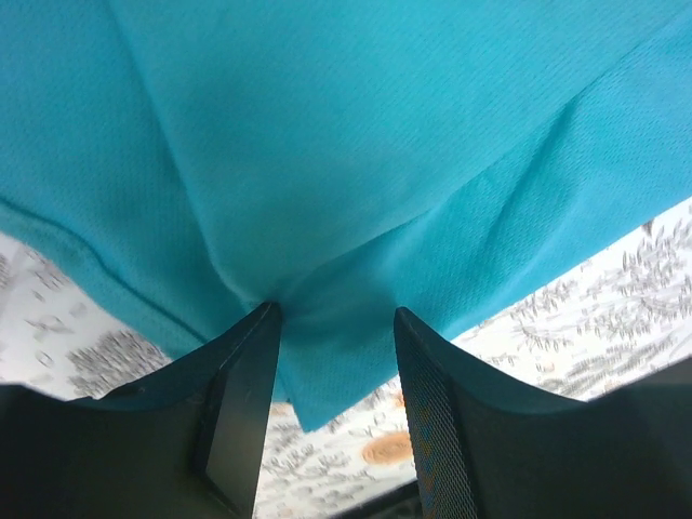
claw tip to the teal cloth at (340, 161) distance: 0.06 m
